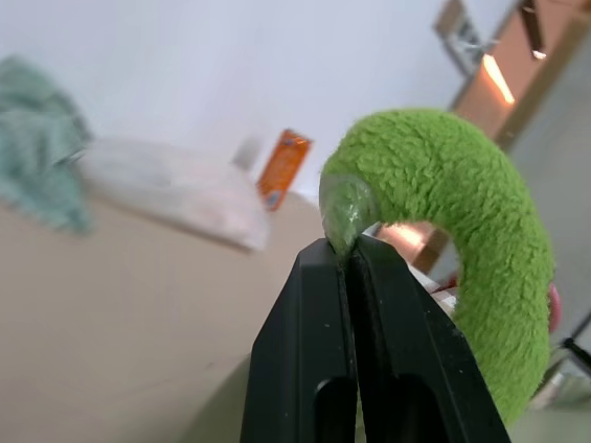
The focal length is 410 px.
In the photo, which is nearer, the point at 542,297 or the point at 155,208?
the point at 542,297

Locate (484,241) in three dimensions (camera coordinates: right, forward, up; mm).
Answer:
(43, 93, -5)

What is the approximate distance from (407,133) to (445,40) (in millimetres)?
1107

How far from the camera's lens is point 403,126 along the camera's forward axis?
3.76 inches

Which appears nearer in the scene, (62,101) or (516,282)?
(516,282)

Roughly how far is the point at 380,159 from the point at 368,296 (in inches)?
1.41

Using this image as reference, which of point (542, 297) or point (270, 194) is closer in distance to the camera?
point (542, 297)

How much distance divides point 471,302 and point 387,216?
0.092 ft

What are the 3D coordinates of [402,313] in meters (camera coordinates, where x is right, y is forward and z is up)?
(0.017, 0.065, -0.015)

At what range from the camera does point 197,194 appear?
1.673 feet

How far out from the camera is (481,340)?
92mm

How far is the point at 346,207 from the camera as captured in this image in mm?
90

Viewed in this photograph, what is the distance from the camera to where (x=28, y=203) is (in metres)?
0.381

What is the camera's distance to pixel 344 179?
3.72 inches

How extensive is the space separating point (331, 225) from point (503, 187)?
0.040 meters

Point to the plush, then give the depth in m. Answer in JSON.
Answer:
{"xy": [472, 238], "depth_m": 0.095}

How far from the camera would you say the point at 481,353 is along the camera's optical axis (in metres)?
0.093

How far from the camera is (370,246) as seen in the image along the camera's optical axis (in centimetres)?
8.8
